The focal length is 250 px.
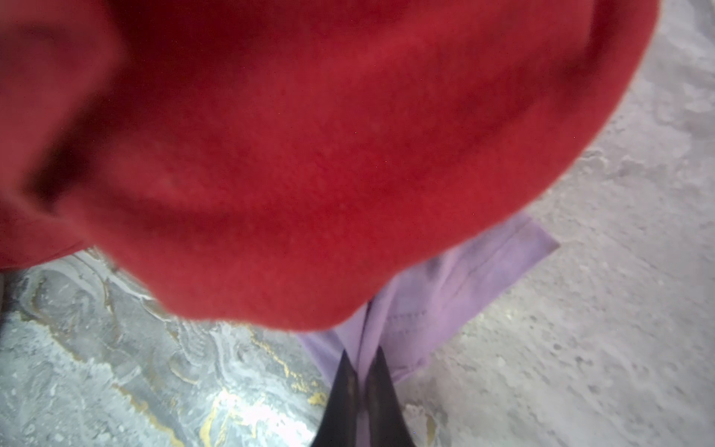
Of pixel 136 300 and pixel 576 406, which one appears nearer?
pixel 576 406

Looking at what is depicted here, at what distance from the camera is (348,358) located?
8.5cm

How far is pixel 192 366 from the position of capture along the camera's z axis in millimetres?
108

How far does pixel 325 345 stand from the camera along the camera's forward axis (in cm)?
10.0

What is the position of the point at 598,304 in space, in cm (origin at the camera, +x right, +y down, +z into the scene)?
(8.9, 3.1, 9.4)

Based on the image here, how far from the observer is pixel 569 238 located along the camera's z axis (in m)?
0.097

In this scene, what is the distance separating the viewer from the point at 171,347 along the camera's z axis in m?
0.110

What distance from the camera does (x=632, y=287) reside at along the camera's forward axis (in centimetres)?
9.3

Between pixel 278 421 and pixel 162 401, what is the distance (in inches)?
2.07

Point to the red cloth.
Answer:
(310,155)

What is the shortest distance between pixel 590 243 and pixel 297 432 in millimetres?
134

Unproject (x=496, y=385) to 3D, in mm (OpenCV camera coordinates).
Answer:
(52, 59, 95)

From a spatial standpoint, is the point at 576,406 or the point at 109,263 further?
the point at 109,263

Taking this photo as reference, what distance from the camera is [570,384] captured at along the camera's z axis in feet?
0.303

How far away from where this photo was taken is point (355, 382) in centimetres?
7.7

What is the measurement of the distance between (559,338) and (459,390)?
42 millimetres
